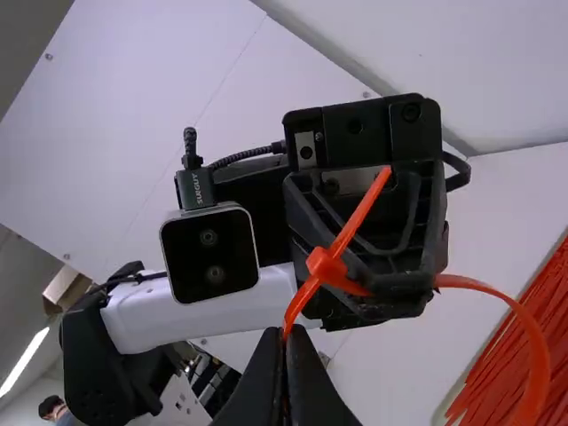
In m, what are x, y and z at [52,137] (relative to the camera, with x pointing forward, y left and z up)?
(0.826, 0.557, 0.192)

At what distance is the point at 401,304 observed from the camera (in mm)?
87

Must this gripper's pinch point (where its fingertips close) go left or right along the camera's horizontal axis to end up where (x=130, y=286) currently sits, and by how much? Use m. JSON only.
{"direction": "left", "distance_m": 0.133}

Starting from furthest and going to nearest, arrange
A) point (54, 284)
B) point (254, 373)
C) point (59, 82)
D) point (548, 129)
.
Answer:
1. point (54, 284)
2. point (59, 82)
3. point (548, 129)
4. point (254, 373)

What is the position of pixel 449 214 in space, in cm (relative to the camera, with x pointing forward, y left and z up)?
(79.2, -37.6, 0.6)

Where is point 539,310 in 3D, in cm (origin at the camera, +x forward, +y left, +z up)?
(42.9, -31.7, -11.6)

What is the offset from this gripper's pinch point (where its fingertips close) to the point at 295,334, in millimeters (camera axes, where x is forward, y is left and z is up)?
(-10, -2, 6)

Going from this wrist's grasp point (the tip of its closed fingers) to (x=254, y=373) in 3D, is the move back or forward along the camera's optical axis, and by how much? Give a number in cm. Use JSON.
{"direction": "back", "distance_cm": 2.8}

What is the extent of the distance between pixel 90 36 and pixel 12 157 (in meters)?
0.34

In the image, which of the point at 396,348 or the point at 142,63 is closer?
the point at 396,348

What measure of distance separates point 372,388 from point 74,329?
56.0 cm

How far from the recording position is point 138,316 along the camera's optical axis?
27.9cm

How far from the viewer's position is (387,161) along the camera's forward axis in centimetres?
15.3

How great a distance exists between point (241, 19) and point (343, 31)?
0.25 m

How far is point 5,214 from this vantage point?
836 millimetres

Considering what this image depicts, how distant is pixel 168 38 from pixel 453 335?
2.822 feet

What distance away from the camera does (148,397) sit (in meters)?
0.31

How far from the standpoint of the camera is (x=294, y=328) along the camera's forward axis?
8.8 cm

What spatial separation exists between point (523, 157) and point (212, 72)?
69.3cm

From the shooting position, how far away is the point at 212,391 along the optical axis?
174.2 centimetres

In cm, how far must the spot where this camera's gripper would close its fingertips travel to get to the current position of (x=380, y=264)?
3.3

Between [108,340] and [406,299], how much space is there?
0.28 metres

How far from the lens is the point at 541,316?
1.379 ft

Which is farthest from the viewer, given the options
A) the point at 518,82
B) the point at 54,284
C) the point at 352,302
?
the point at 54,284

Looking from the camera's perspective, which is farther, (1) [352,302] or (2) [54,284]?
(2) [54,284]

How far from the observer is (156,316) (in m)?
0.28

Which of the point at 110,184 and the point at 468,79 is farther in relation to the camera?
the point at 110,184
